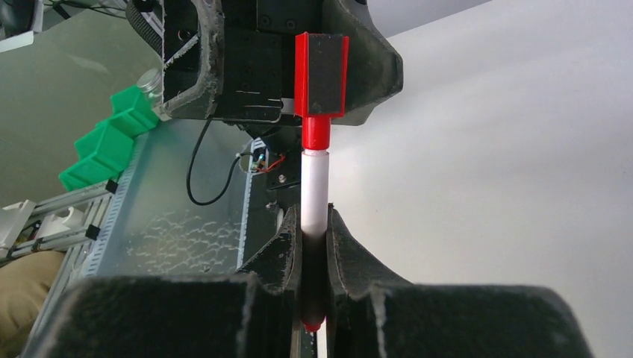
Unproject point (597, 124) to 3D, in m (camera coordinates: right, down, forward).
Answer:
(0.378, -0.075, 0.432)

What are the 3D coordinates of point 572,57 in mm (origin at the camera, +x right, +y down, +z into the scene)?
(401, -192, 504)

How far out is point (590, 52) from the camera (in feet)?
1.632

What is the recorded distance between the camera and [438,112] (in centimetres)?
54.2

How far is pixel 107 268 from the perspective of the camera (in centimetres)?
62.8

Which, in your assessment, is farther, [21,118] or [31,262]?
[21,118]

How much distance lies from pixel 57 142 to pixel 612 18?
2.520 meters

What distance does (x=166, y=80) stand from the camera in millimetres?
155

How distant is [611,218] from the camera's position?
0.366 m

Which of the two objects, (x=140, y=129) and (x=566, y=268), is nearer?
(x=566, y=268)

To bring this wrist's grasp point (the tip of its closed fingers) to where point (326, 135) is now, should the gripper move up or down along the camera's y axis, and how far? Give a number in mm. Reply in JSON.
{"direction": "up", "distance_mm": 30}

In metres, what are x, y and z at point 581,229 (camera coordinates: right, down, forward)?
(0.305, 0.059, 0.371)

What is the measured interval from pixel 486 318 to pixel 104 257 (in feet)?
2.559

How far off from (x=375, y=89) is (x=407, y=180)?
1.250 feet

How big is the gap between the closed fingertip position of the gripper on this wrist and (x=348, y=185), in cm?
38.3

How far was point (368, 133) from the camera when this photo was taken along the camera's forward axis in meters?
0.576

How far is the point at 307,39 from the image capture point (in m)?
0.089

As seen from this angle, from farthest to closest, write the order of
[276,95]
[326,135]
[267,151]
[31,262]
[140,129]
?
[140,129], [31,262], [267,151], [276,95], [326,135]

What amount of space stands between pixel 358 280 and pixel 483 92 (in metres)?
0.554

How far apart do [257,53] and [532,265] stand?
0.381 metres

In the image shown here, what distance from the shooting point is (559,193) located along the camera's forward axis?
0.401 m

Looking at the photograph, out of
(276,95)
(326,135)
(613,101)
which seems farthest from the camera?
(613,101)

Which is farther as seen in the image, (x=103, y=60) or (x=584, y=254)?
(x=103, y=60)

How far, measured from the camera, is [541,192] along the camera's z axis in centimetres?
40.9

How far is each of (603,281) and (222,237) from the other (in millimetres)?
522

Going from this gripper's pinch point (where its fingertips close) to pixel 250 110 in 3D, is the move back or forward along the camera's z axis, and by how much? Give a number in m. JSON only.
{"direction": "forward", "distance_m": 0.025}

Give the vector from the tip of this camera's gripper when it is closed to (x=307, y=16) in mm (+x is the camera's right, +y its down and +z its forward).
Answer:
(-5, -111, 35)
